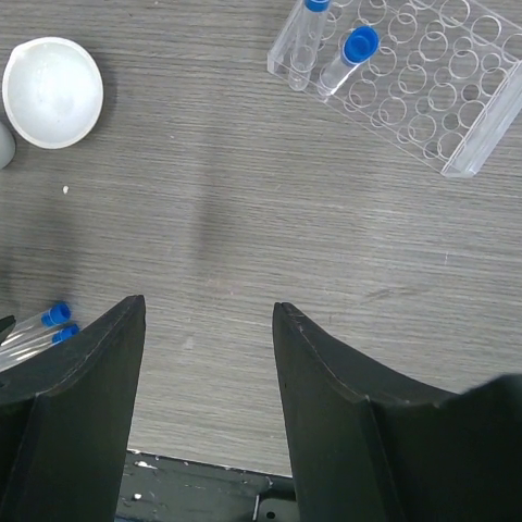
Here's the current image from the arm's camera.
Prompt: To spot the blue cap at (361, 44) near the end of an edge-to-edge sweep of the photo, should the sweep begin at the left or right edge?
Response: Left

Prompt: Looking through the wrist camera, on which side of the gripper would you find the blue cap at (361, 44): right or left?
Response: Right

